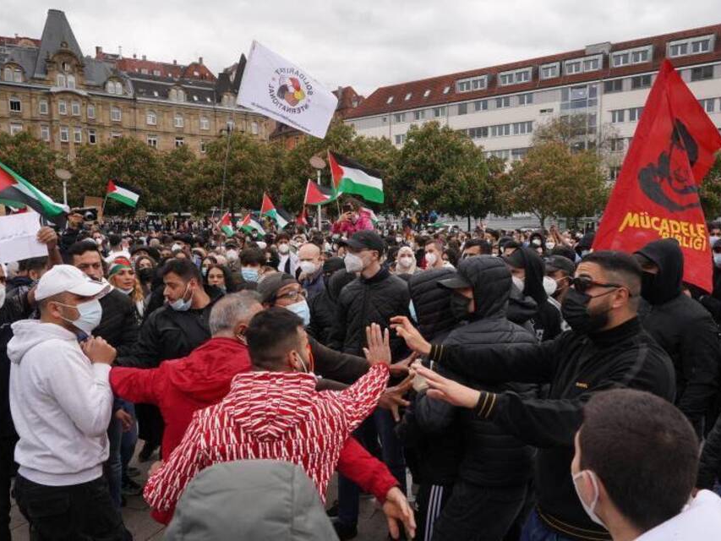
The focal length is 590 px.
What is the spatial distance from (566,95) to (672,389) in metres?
65.5

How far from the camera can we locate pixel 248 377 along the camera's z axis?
2.20 metres

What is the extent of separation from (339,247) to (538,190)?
33376 mm

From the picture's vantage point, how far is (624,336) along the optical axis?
258cm

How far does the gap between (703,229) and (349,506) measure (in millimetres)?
3444

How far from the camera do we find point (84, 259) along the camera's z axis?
217 inches

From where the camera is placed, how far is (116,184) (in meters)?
15.8

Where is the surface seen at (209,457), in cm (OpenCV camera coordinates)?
(-55, 68, 214)

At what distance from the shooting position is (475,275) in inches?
122

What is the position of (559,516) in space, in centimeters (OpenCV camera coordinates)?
(87, 107, 255)

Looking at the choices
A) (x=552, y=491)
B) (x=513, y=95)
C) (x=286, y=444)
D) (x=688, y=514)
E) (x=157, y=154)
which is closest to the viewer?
(x=688, y=514)

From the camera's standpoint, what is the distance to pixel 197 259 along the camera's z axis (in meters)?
10.6

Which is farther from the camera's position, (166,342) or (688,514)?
(166,342)

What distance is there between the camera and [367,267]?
5105 mm

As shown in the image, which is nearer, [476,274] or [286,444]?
[286,444]

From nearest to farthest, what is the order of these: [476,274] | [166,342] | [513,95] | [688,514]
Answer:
[688,514] < [476,274] < [166,342] < [513,95]

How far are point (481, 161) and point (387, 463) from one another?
37785 millimetres

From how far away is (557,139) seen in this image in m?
50.5

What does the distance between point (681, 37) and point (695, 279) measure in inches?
2492

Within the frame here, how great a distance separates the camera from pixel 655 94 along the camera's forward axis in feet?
15.8

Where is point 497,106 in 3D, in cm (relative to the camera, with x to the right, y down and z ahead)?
(1554, -1866, 6629)

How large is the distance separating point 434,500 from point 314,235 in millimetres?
12081
